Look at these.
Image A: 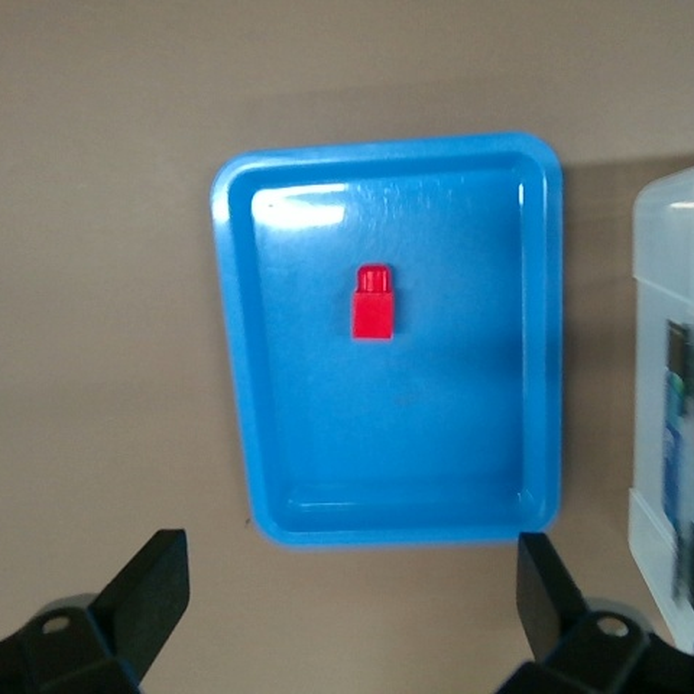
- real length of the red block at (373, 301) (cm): 6
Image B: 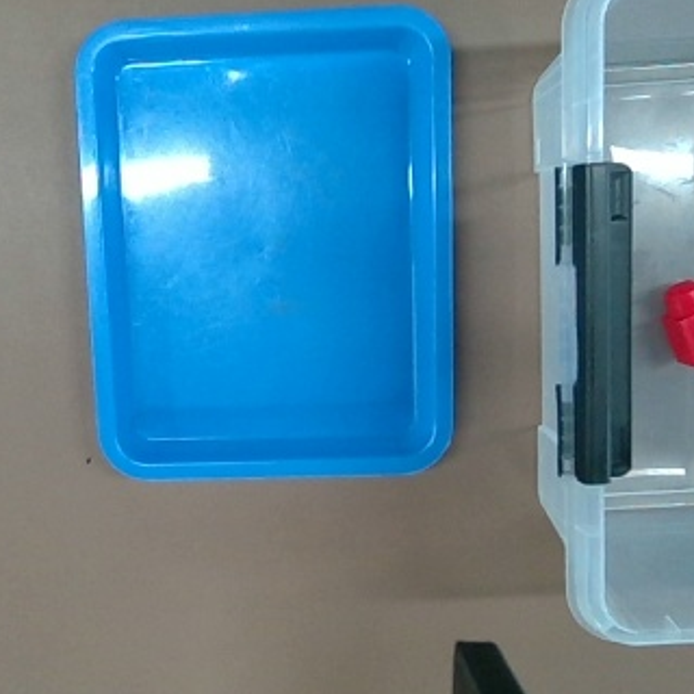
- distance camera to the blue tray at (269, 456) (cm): 64
